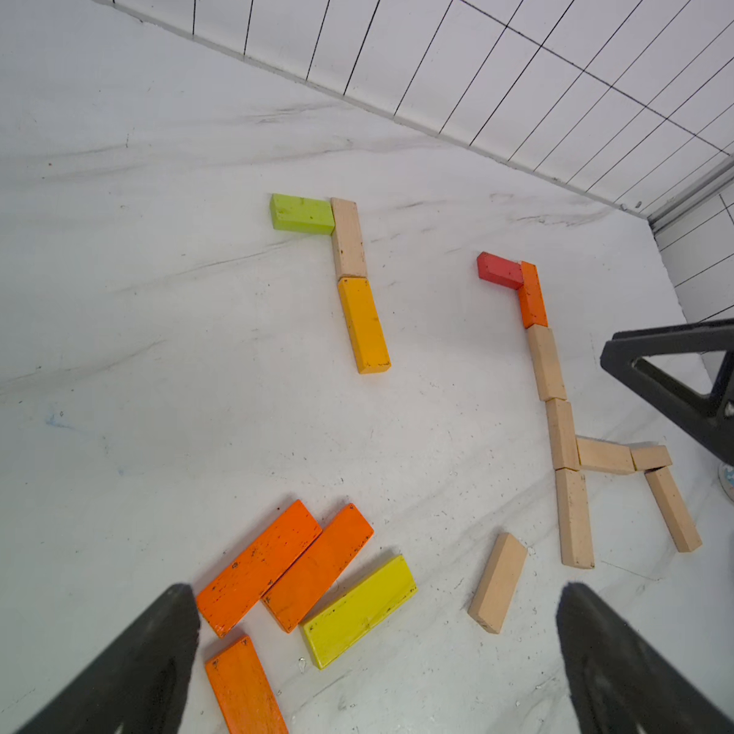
right of the claw: the pale neck block seen at (347, 238)? Answer yes or no.
no
How long is a straight line from the fingertips to the done giraffe? I need it in m. Just the number.
0.418
how much further does the gripper need to advance to be level with the spare wood block seen at (498, 582)
I need it in m. Just the number.
0.177
